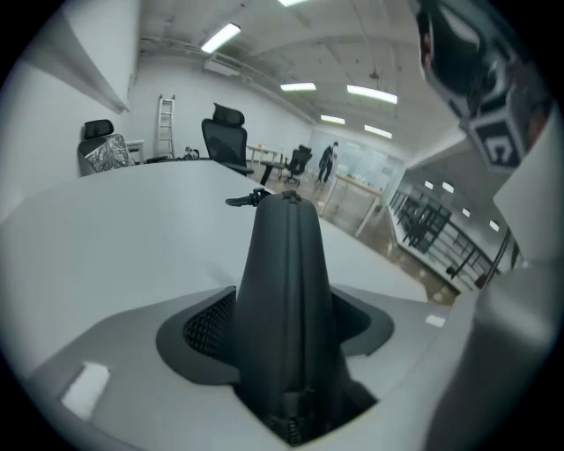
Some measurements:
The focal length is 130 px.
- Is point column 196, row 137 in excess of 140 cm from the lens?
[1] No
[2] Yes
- [2]
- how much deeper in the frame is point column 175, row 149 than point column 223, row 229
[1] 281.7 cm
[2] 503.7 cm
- [1]
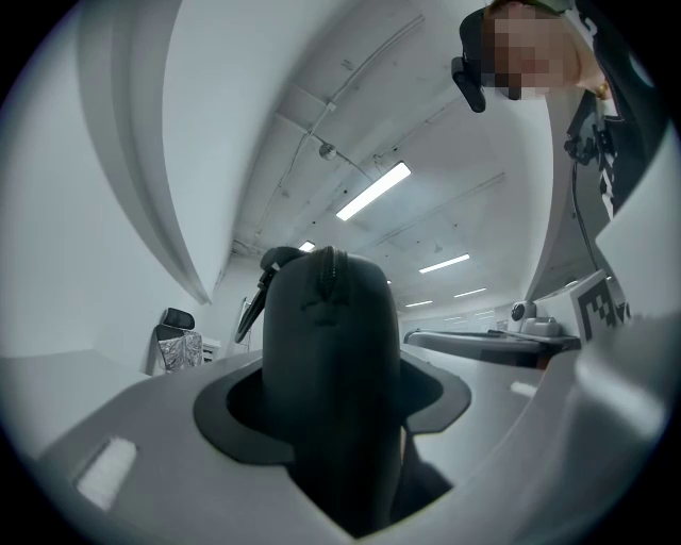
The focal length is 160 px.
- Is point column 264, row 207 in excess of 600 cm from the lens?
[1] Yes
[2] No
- [2]
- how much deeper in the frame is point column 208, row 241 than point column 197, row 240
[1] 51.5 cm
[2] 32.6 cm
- [2]
